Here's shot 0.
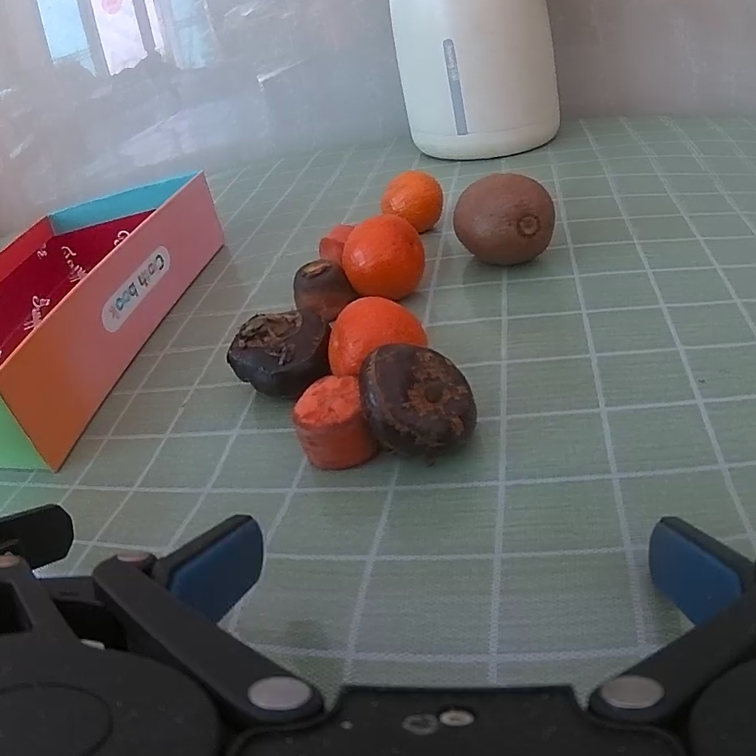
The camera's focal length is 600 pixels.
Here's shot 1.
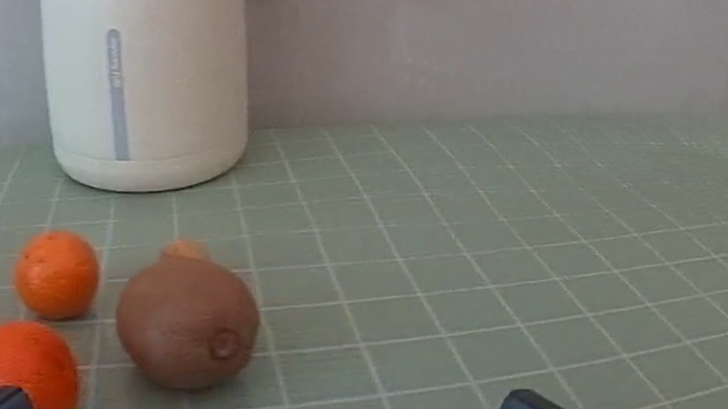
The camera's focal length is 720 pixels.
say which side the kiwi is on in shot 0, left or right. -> Right.
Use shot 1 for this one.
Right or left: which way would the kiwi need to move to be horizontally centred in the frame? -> Right.
